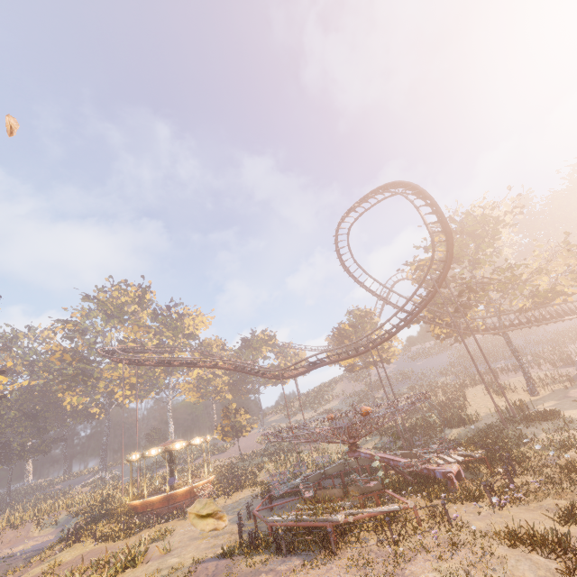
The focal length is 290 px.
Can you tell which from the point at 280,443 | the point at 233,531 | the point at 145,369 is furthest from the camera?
the point at 145,369

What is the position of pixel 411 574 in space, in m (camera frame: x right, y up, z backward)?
(3.21, -7.47, -7.53)

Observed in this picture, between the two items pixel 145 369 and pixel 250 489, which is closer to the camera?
pixel 250 489

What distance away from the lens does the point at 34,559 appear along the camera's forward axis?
21.3 meters

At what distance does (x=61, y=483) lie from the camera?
197 ft

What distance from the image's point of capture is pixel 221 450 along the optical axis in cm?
4956

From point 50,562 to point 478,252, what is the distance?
4307 cm

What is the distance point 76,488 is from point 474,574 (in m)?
69.0

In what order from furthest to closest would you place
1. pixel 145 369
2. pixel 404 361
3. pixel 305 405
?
pixel 404 361 → pixel 305 405 → pixel 145 369

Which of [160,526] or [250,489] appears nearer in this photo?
[160,526]

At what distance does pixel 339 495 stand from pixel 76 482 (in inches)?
2766

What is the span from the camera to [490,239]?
3030 centimetres

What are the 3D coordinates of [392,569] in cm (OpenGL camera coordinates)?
(287, -774, -795)

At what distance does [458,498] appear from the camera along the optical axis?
451 inches

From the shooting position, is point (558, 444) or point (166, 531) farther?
point (166, 531)

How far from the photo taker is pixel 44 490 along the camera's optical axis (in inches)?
2055

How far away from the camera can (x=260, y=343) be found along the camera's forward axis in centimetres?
6353

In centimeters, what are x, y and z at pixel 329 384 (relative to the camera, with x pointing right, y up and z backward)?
(1069, -2502, -7519)

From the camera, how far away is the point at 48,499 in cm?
4600

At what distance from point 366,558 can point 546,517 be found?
553cm

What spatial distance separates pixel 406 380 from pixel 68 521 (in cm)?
5258

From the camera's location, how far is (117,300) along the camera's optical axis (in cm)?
6562

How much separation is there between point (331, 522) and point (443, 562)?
3982 millimetres
